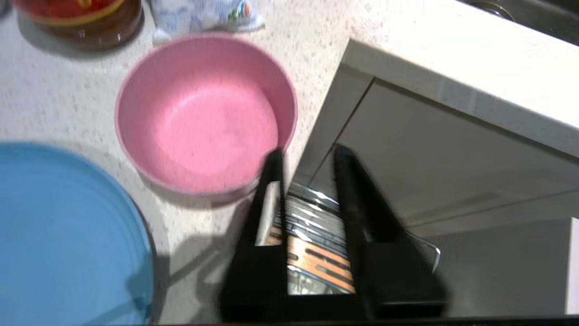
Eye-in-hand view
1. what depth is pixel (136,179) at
9.2 in.
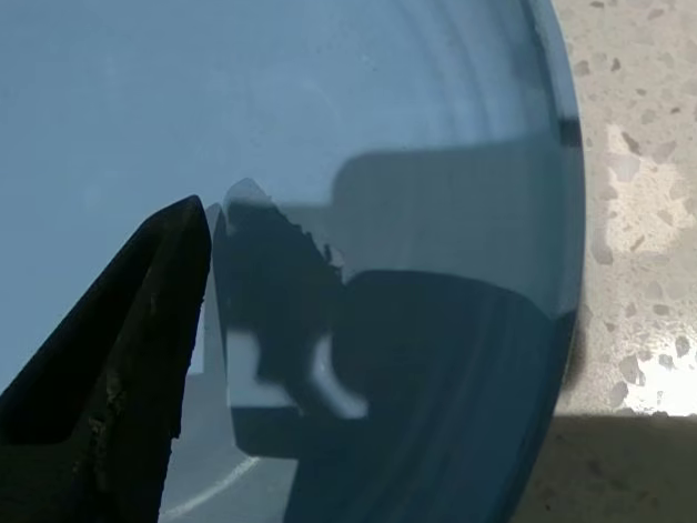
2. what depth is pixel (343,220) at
5.7 in.
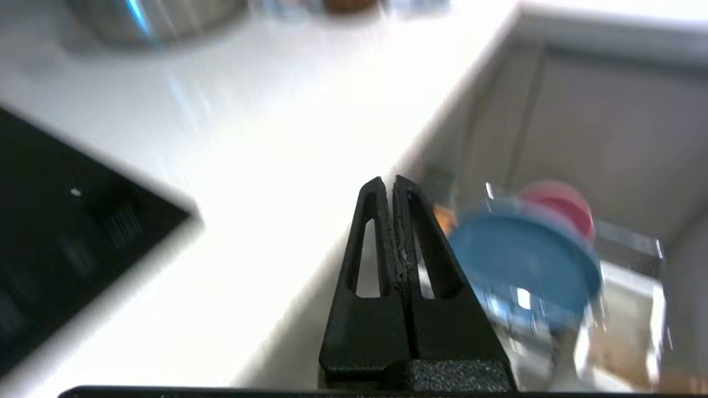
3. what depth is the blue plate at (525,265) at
19.2 in.
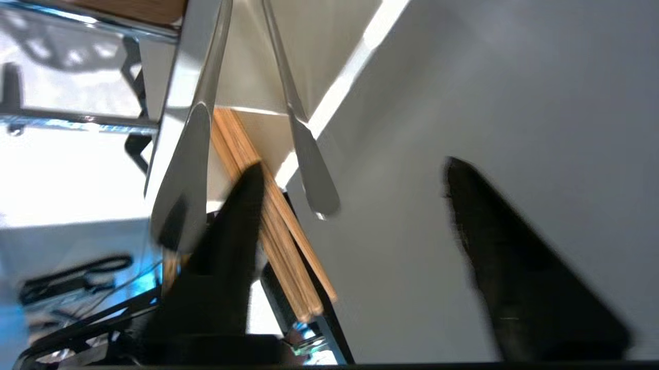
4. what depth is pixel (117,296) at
55.3 in.
